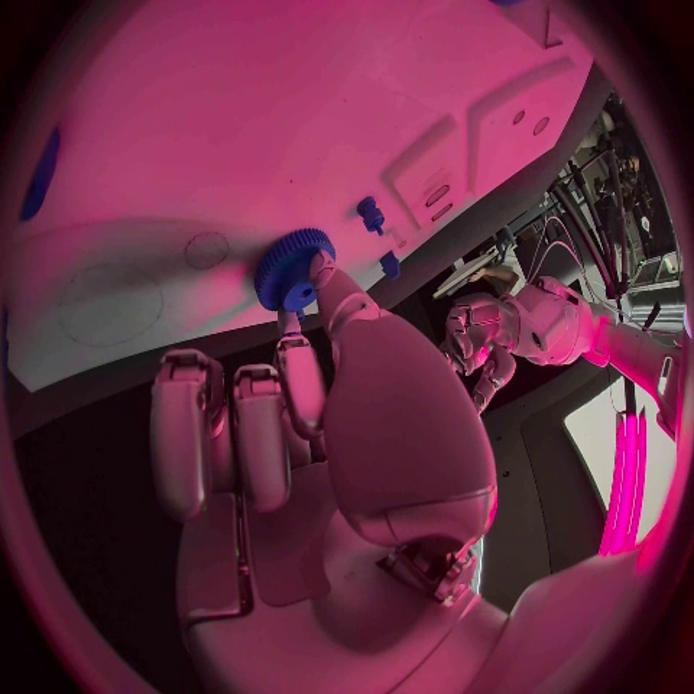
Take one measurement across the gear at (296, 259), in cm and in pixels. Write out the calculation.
True span ≈ 5.7 cm
Edges: (270, 310), (313, 228)
Span in the image = sqrt((313 - 270)^2 + (310 - 228)^2) = 93 px
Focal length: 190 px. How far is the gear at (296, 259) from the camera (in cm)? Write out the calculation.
Distance = focal length * true span / span in the image = 190 * 5.7 / 93 = 11.6 cm
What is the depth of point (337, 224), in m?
0.128
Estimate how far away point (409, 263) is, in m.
0.308
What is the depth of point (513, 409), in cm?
203.5
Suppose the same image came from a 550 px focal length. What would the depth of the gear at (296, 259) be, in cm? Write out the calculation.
Distance = focal length * true span / span in the image = 550 * 5.7 / 93 = 33.7 cm
